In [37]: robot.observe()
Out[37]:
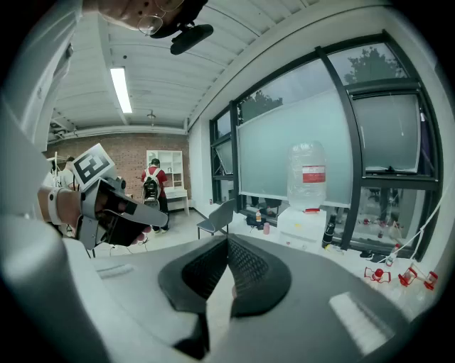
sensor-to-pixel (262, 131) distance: 1.51 m
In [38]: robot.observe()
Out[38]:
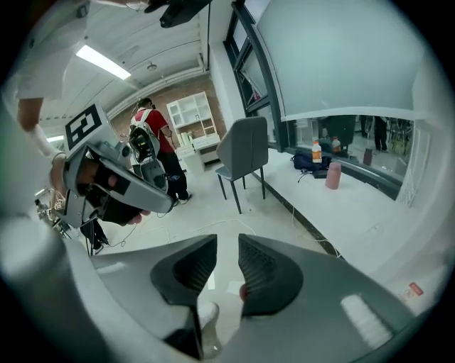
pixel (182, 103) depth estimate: 2.35 m
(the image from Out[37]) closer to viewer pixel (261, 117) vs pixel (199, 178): Pixel (261, 117)
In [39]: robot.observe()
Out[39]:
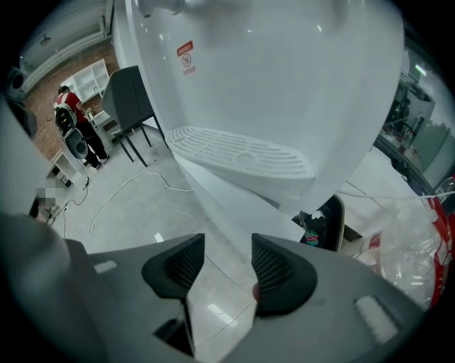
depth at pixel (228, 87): 0.09 m
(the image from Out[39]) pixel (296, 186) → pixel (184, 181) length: 0.74 m
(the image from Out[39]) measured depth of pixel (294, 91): 0.06 m
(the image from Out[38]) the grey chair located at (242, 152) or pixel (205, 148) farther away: Pixel (205, 148)
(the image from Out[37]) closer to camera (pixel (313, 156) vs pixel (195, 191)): Pixel (313, 156)
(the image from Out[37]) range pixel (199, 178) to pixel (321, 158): 2.70 m
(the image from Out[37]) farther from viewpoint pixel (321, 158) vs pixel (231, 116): Pixel (231, 116)
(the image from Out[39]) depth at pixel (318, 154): 0.08 m
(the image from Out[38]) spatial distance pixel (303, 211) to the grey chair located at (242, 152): 0.62 m
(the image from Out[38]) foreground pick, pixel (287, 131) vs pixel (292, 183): Pixel (292, 183)
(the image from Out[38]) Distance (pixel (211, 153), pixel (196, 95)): 1.67 m
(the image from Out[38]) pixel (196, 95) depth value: 2.32 m
